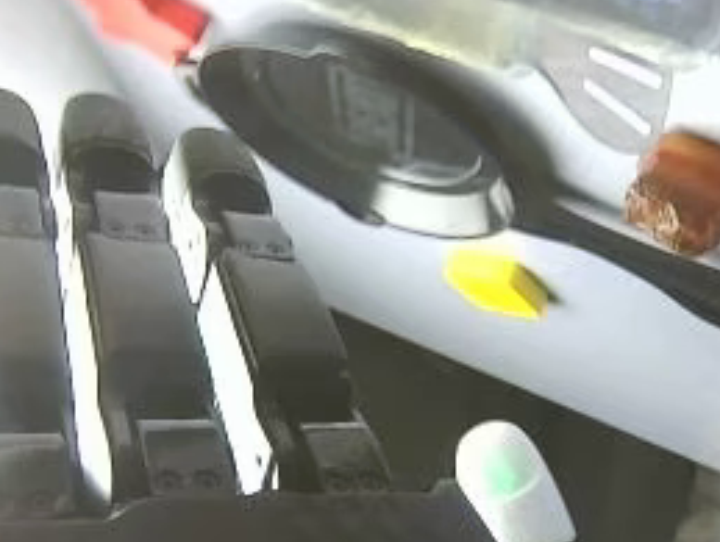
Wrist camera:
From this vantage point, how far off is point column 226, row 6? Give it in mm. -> About 395 mm.
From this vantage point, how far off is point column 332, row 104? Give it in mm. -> About 412 mm.
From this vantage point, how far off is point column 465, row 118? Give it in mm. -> About 368 mm.
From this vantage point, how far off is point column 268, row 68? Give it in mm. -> About 402 mm.
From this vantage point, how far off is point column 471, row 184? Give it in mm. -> About 411 mm.
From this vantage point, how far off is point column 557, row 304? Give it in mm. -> About 541 mm.
